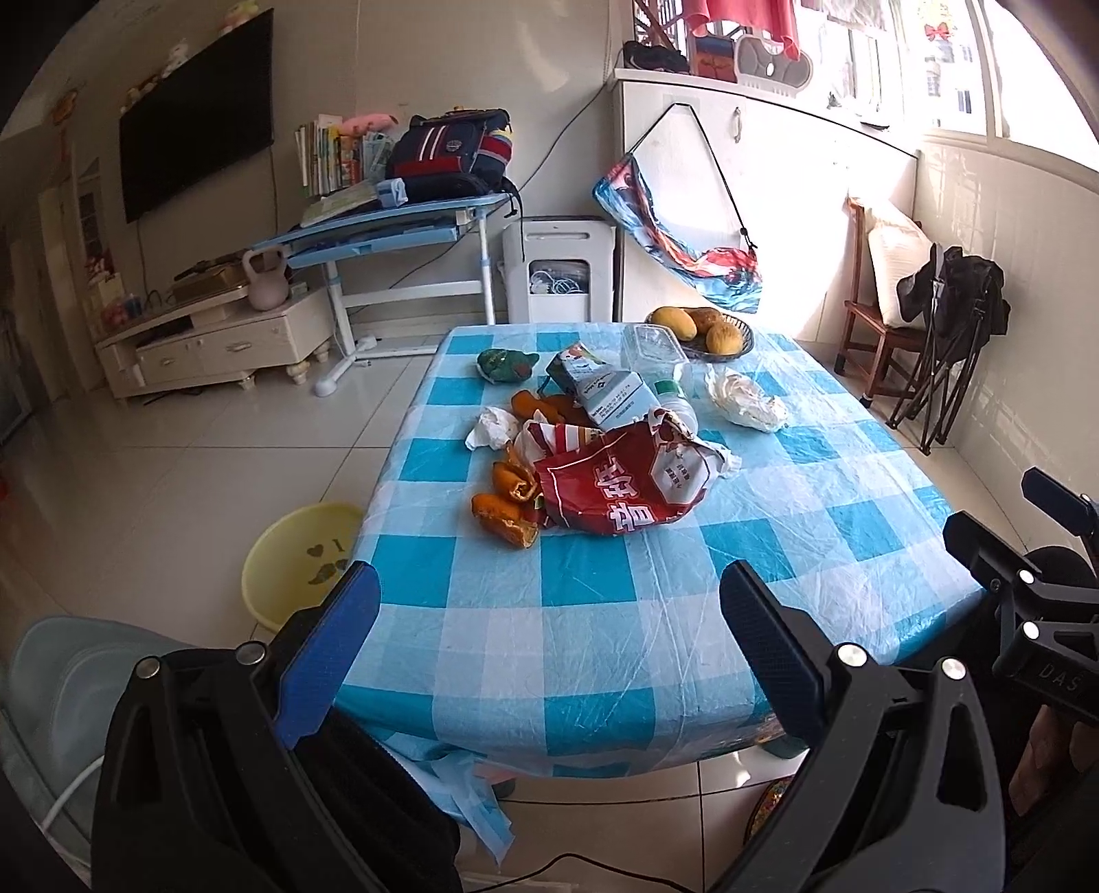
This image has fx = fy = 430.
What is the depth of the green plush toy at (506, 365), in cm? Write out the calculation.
Actual size ≈ 6.0 cm
Edges: (477, 365), (534, 365)
Size in pixels = 534 - 477 = 57 px
Distance = focal length · actual size / size in pixels = 430 · 6.0 / 57 = 45.3 cm
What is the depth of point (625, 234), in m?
1.219
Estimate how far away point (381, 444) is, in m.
1.087
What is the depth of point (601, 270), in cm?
128.2
